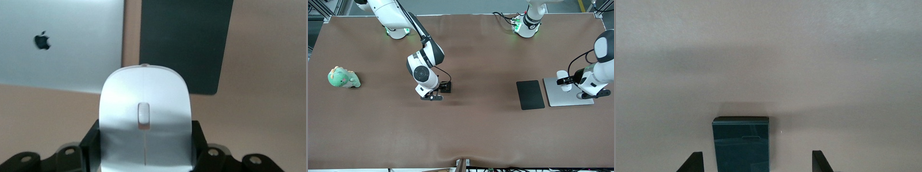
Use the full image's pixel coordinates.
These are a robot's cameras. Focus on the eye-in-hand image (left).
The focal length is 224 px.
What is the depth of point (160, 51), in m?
0.43
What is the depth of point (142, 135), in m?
0.14
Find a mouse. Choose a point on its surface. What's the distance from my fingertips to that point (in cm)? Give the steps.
Where the fingertips would meet: at (147, 138), depth ≈ 16.4 cm
Mouse: at (146, 126), depth ≈ 14.3 cm
Forward = object depth - fingertip depth = 14.3 - 16.4 = -2.1 cm
Right of the fingertips ≈ 0.1 cm
Down from the fingertips ≈ -1.5 cm
Total distance = √(forward² + right² + down²) = √((-2.1)² + 0.1² + (-1.5)²) = 2.6 cm
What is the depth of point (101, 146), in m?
0.14
